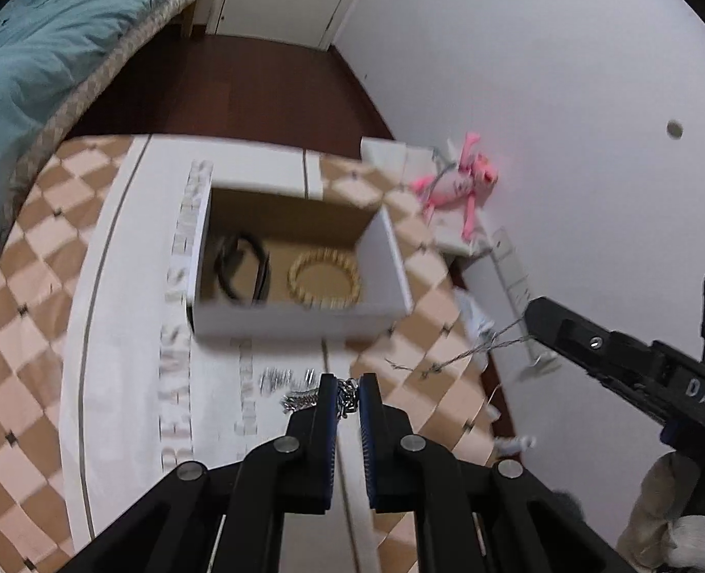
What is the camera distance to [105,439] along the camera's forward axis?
16.9cm

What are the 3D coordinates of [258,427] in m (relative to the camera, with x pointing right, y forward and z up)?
(-0.078, 0.234, -0.116)

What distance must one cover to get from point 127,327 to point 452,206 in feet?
3.083

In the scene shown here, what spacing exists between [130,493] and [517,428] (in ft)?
3.161

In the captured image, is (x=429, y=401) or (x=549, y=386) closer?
(x=429, y=401)

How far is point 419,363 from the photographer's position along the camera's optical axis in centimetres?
33.2

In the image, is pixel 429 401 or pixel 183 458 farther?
pixel 429 401

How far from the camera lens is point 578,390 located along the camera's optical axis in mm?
631

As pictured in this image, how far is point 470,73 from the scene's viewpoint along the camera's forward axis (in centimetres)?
87.8

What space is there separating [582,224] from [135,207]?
0.891 m

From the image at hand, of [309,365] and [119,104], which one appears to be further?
[119,104]

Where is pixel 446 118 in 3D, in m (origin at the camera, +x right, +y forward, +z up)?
(0.355, 1.024, 0.632)

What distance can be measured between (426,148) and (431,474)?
1142 millimetres

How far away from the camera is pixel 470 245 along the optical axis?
0.929m

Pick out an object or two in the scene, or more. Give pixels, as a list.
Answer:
- black looped band [240,275]
- brown-and-cream checkered cloth [35,311]
- thin silver strand [465,355]

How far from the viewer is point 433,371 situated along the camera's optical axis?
13.15 inches

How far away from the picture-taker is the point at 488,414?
33.5cm

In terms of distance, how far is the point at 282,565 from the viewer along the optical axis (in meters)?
0.176
